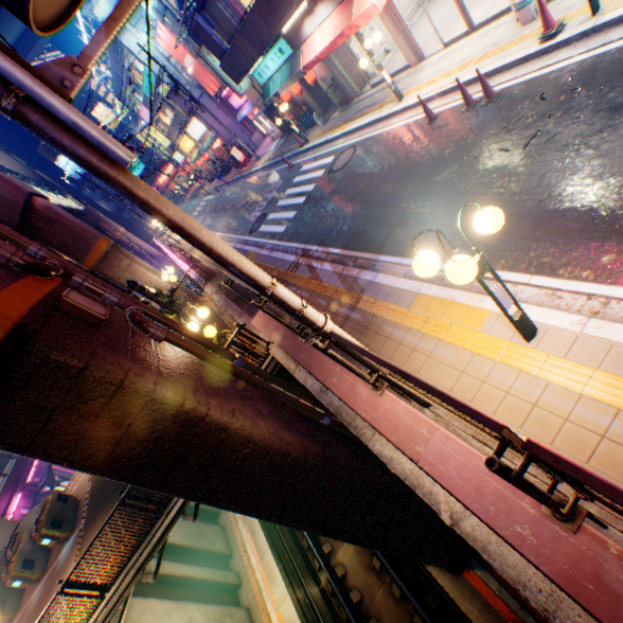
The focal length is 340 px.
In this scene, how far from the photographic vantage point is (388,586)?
1083 cm

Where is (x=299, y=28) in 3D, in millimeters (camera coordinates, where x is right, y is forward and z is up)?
(-507, 14029, 11453)

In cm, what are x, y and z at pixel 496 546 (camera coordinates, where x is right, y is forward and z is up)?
(187, 339, -238)

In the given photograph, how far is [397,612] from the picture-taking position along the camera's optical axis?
10239 mm

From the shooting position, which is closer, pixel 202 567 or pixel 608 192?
pixel 608 192

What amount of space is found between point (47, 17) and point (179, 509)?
10.0 metres

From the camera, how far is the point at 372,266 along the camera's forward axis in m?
8.39

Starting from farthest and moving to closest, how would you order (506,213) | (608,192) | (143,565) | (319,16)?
(319,16) → (143,565) → (506,213) → (608,192)

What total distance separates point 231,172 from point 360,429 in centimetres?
3527

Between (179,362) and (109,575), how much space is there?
23.4 ft

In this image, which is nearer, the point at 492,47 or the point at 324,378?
the point at 324,378

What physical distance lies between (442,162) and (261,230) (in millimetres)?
10267

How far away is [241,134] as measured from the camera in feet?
97.7

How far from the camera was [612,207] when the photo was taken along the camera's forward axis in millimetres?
4908

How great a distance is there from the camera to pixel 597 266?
4619 mm

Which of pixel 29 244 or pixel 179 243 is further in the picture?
pixel 179 243

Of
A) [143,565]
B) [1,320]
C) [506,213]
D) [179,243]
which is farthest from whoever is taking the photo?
[179,243]

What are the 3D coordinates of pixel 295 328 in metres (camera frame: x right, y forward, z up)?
(-0.32, 6.39, -0.34)

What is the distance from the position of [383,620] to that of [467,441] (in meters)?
10.1

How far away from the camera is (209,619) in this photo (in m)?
11.2

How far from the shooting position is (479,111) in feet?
28.4

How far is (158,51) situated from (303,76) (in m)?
17.8

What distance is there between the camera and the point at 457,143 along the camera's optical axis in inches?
340
